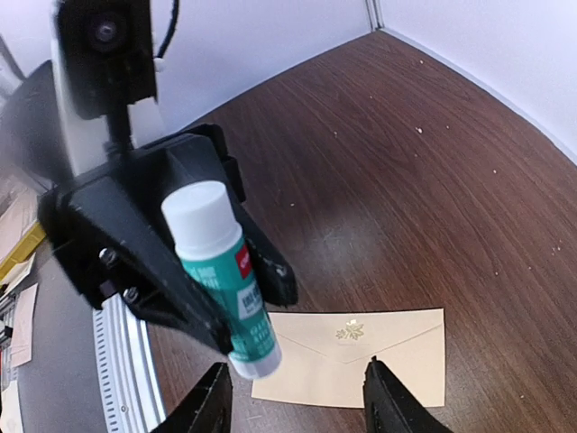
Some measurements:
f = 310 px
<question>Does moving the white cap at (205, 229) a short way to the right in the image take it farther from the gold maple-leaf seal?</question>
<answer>no</answer>
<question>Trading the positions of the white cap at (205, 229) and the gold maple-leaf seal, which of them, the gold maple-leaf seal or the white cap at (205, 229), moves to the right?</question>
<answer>the white cap</answer>
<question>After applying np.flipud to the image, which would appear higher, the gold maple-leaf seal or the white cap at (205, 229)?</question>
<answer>the gold maple-leaf seal</answer>
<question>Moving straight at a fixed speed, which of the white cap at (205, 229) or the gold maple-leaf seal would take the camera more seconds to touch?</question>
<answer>the gold maple-leaf seal</answer>
